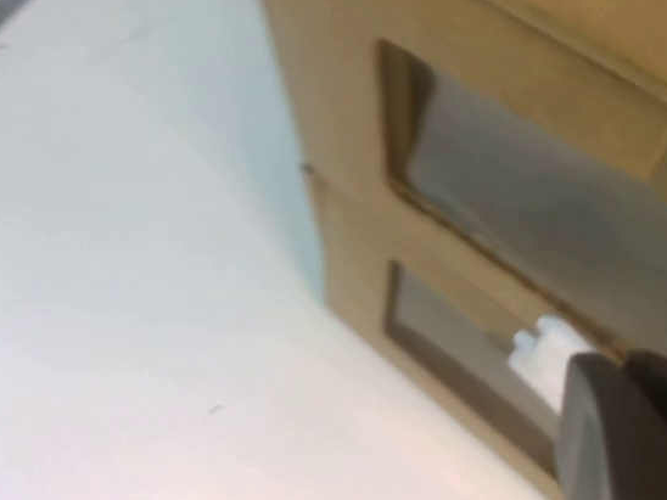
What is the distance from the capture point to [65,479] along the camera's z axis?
422 mm

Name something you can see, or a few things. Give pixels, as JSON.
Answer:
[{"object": "shoe box", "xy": [356, 41]}]

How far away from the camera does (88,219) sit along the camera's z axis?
512 millimetres

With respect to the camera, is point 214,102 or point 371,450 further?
point 214,102

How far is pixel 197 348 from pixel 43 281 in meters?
0.121

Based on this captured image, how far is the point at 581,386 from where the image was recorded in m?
0.100

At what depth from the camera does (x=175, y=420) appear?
43.3 centimetres

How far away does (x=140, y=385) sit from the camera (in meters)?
0.446

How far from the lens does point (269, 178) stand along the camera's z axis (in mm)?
513

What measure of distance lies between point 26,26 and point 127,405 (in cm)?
35.4

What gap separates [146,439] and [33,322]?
0.379 ft

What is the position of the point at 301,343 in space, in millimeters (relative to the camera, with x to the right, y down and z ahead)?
(-20, 58, 449)

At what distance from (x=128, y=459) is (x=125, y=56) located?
1.054 feet

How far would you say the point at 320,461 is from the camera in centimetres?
41.2

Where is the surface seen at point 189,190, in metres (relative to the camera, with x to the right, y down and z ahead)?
(-0.101, -0.042, 0.515)

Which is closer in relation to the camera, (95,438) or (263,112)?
(95,438)

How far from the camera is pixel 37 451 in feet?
1.416
